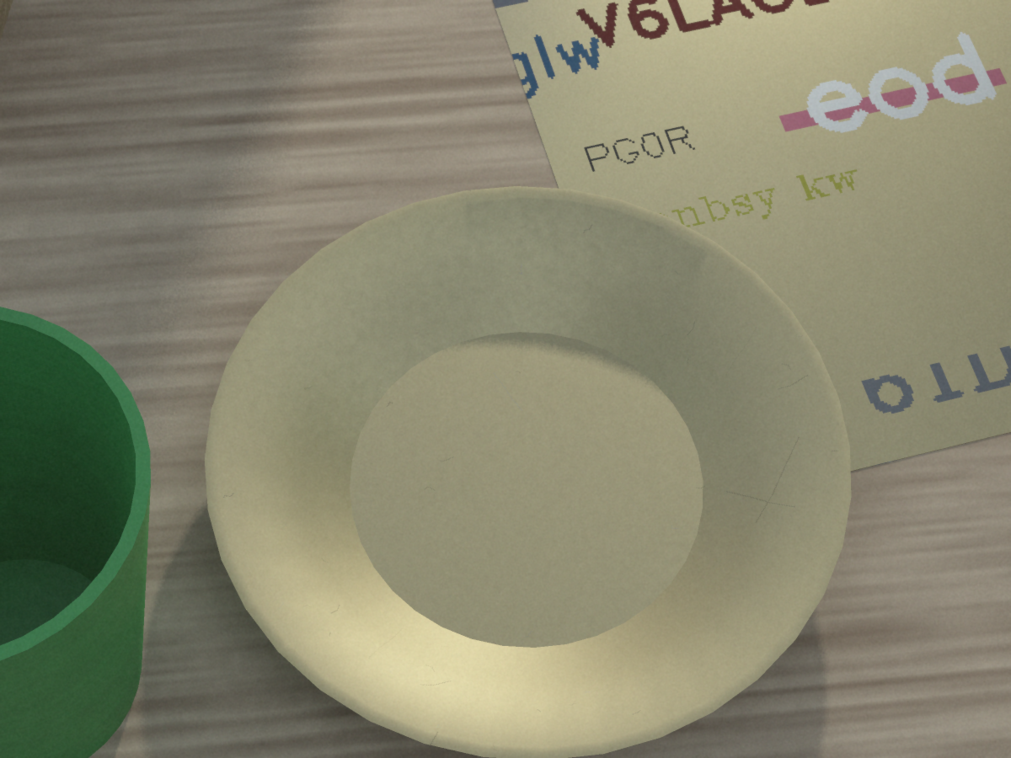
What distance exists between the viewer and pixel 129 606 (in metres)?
0.478

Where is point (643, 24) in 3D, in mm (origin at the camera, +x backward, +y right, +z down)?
(-642, 39, -100)

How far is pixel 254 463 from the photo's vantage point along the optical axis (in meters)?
0.553

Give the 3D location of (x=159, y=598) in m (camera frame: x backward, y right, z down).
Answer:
(-0.552, -0.083, 0.053)

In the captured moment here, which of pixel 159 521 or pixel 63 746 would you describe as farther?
pixel 159 521

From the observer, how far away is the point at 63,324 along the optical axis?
0.589m

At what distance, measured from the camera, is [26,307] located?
592 mm

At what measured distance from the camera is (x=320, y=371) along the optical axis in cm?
57.1

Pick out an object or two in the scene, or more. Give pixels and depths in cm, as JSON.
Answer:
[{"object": "plate", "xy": [527, 472], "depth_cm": 56.7}]

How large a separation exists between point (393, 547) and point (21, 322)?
0.120 m

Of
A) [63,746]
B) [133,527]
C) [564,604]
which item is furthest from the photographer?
[564,604]

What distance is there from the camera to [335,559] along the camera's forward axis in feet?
1.802

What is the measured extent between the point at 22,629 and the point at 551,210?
0.554 feet

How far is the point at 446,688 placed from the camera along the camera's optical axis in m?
0.529

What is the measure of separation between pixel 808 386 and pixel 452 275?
3.74 inches

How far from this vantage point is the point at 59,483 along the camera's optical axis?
0.522 m

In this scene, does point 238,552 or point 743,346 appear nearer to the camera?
point 238,552

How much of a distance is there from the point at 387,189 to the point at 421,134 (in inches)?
0.80
